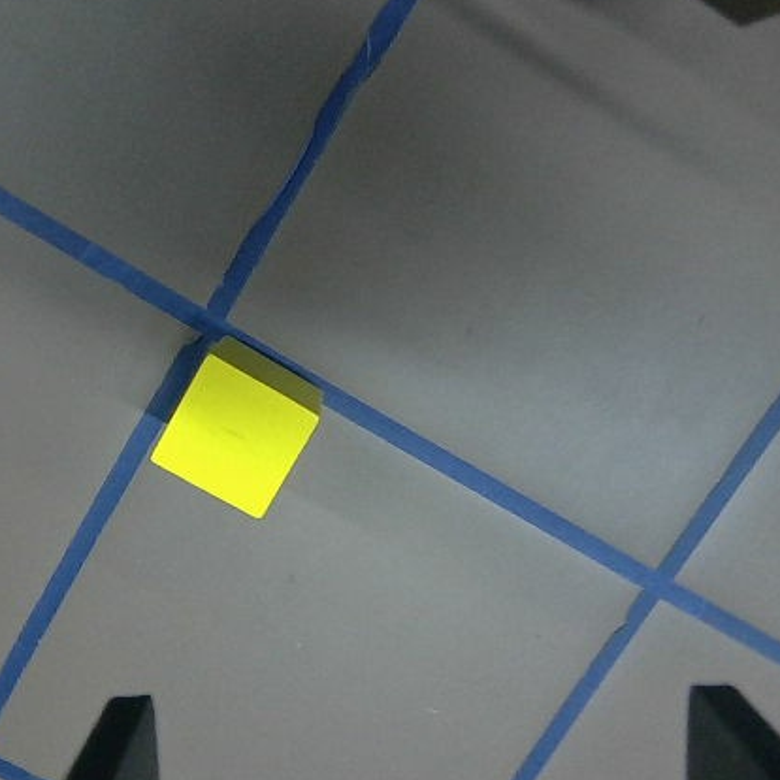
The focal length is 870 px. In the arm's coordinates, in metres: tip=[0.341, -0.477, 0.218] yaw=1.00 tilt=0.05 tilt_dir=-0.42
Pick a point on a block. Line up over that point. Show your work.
Block: at (243, 421)
Spot straight below the gripper: (374, 439)
Error right in the picture ≈ -0.051 m
Error up in the picture ≈ 0.020 m
Picture right, in the arm's axes = (cos(yaw), sin(yaw)) = (cos(1.00), sin(1.00)) = (0.540, 0.841)
Picture up, in the arm's axes = (-sin(yaw), cos(yaw)) = (-0.841, 0.540)
Move = error right · picture right + error up · picture up = -0.051 · (0.540, 0.841) + 0.020 · (-0.841, 0.540) = (-0.044, -0.032) m
Target = tip + move = (0.341, -0.477) + (-0.044, -0.032) = (0.297, -0.509) m
Length of the move = √((-0.044)² + (-0.032)²) = 0.054 m
Lined up already (within 0.02 m)? 0.054 ≥ 0.02, so no
